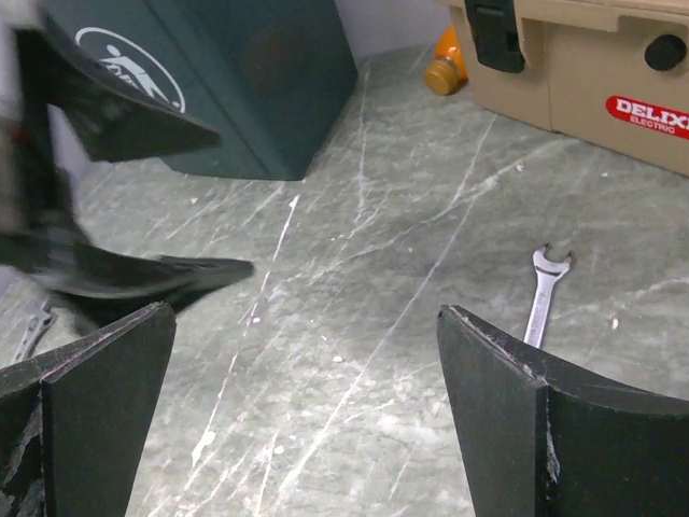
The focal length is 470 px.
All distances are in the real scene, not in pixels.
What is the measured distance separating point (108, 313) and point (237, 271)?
0.216 feet

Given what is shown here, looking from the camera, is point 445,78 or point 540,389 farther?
point 445,78

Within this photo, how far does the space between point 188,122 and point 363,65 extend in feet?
1.664

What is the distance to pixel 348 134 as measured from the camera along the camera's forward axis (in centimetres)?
62.0

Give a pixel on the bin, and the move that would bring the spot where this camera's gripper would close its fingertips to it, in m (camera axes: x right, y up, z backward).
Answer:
(225, 75), offset (-0.107, 0.201, -0.312)

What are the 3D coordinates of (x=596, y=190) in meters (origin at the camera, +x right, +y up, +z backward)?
(0.231, 0.063, -0.436)

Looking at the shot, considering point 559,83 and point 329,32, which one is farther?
point 329,32

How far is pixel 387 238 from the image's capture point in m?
0.495

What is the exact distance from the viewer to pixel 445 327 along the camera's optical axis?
0.460 ft

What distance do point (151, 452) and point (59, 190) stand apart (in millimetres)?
340

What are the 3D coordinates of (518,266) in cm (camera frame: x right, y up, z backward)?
(15.3, -0.7, -42.1)

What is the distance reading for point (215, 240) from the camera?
0.598 m

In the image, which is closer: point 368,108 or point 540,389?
point 540,389

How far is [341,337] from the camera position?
0.446 meters

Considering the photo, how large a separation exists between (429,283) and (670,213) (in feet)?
0.677

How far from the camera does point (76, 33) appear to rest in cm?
47.4

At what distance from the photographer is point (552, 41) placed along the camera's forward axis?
38.8 cm

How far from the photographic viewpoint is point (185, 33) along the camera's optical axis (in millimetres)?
421
